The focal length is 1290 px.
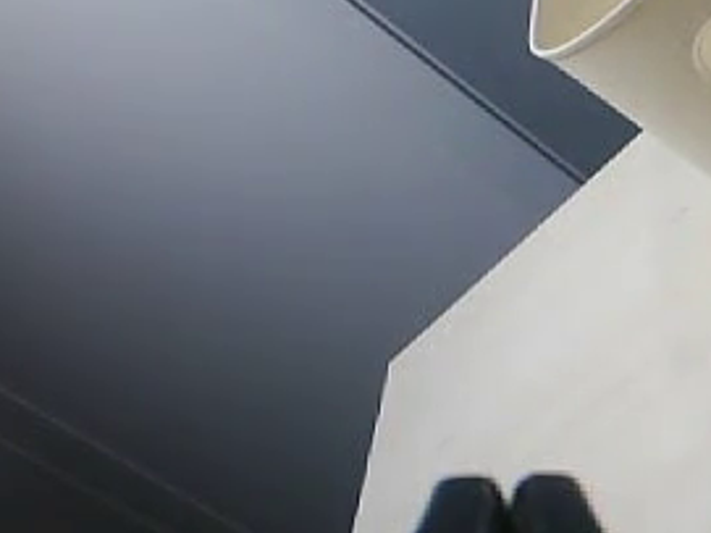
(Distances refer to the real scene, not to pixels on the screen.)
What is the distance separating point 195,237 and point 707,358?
0.890 metres

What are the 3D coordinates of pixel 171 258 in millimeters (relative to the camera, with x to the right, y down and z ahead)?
(-190, -9, 1379)

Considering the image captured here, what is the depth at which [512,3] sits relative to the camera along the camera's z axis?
1.101 meters

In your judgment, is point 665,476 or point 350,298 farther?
point 350,298

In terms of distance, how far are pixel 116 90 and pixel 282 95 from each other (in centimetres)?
15.9

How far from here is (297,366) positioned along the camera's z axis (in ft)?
4.717

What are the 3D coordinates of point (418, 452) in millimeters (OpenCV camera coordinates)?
(36, 105, 729)

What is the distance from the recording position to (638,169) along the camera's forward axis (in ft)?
2.331

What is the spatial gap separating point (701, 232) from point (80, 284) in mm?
946

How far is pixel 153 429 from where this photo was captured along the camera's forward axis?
1.568 m

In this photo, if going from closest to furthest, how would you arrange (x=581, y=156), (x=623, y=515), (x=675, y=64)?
(x=675, y=64), (x=623, y=515), (x=581, y=156)

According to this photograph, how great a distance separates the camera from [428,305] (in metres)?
1.361

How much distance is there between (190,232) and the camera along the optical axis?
1.357m

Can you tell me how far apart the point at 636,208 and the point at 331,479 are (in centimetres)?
92.4

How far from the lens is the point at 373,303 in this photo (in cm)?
137.5

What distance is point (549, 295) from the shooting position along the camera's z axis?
0.713m

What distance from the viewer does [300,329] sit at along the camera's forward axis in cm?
141.1

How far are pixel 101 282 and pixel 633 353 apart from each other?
3.025ft

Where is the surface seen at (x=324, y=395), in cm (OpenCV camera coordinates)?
(-3.4, 14.3, 145.5)

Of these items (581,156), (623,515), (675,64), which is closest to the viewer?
(675,64)

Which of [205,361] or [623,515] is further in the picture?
[205,361]

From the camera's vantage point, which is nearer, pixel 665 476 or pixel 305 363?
pixel 665 476

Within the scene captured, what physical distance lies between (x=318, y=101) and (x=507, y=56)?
195 millimetres
